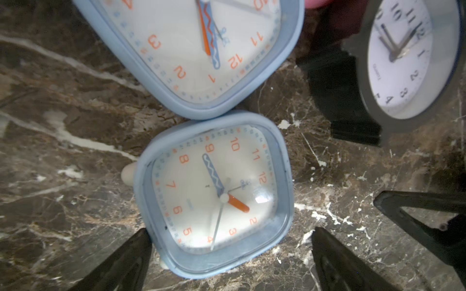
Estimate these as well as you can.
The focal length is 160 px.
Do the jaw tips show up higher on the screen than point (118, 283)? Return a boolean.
True.

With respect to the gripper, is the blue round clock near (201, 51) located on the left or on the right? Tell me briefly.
From what I can see, left.

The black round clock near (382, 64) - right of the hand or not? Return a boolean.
True

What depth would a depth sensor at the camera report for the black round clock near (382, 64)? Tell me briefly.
Depth: 11.9cm.

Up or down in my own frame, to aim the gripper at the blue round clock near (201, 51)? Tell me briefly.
It's up in the gripper's frame.

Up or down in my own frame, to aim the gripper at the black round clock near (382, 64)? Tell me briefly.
Shift up.

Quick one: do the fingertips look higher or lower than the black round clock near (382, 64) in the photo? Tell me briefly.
The fingertips are lower in the photo.

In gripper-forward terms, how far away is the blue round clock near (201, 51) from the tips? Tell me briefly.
3.1cm or so.

